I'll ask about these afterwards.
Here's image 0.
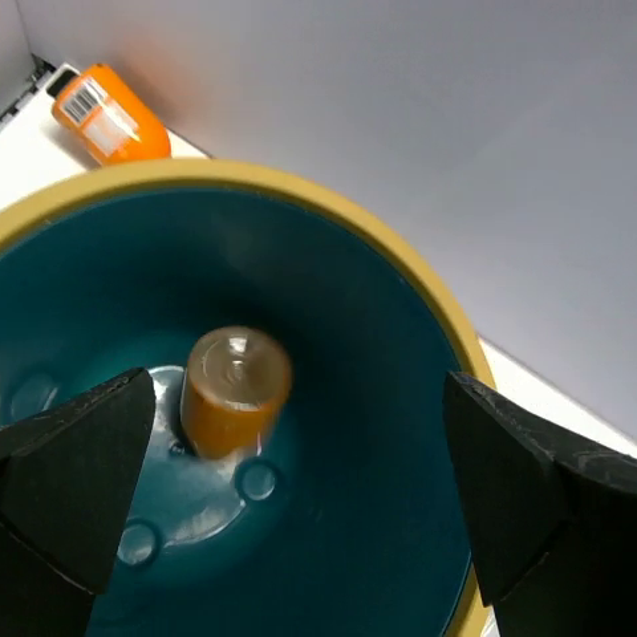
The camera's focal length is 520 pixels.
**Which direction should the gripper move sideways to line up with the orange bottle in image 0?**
Left

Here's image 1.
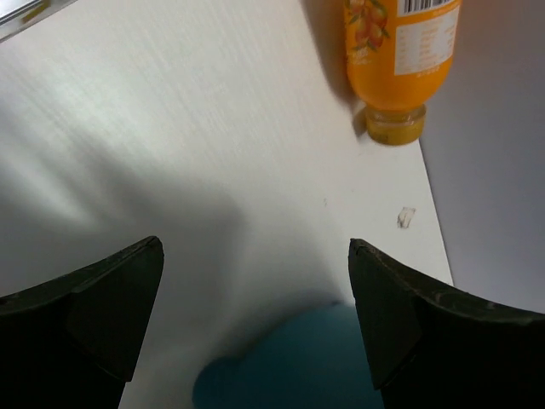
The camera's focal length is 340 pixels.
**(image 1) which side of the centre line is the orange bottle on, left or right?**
Right

